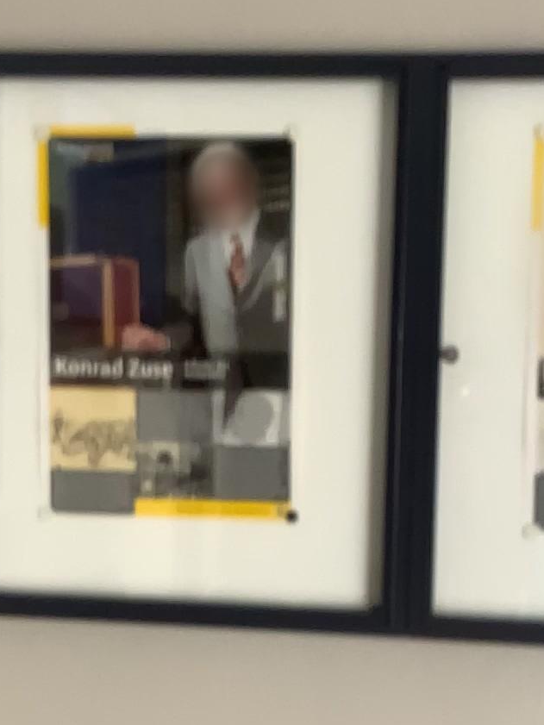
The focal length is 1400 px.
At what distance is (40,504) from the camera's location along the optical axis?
9.38 ft

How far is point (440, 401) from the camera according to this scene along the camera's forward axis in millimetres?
2662

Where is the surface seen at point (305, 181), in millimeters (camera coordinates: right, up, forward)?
(66, 351, 2760)

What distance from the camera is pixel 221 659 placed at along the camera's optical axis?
111 inches

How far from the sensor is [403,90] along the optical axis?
2.67 meters

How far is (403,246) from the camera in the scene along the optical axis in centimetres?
267

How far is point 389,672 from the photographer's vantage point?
9.03 ft

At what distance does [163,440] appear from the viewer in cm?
282

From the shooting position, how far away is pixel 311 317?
2.76m

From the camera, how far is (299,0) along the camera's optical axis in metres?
2.76
